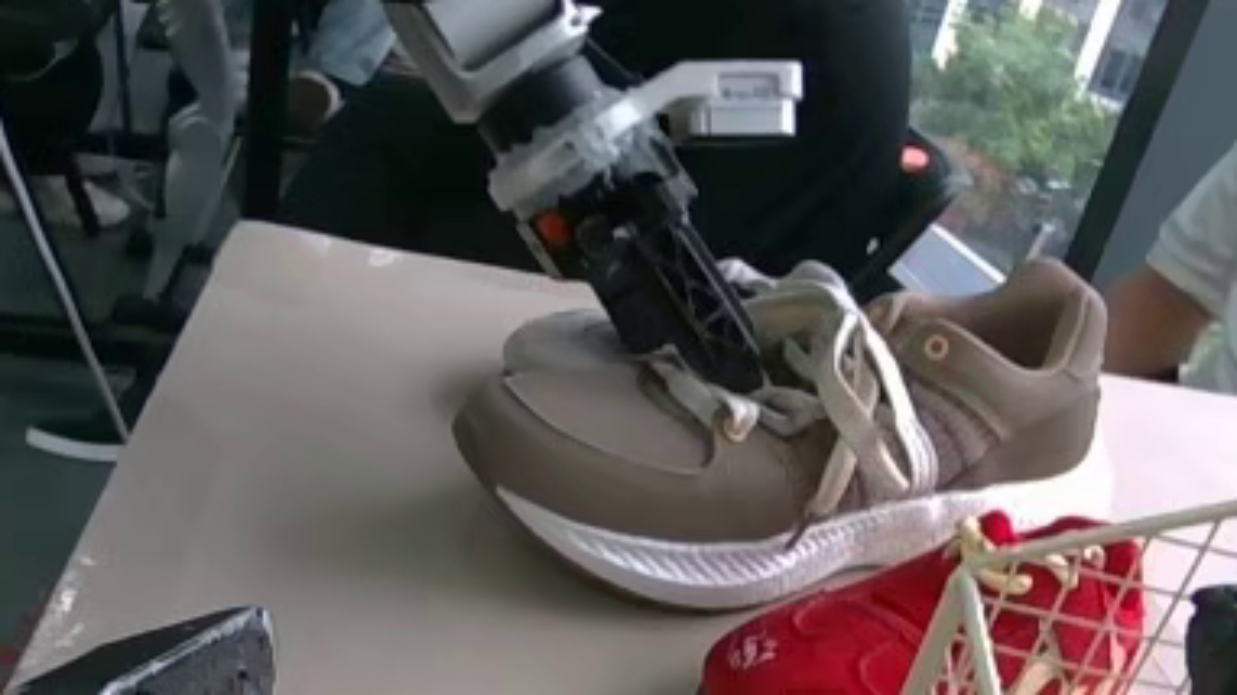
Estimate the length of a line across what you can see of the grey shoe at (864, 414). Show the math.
Actual size ≈ 22.2 cm
Endpoints: (512, 509), (1102, 350)
Size in the image = √((1102 - 512)² + (509 - 350)²) = 611 px
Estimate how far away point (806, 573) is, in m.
0.427
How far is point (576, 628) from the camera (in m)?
0.401
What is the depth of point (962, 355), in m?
0.436
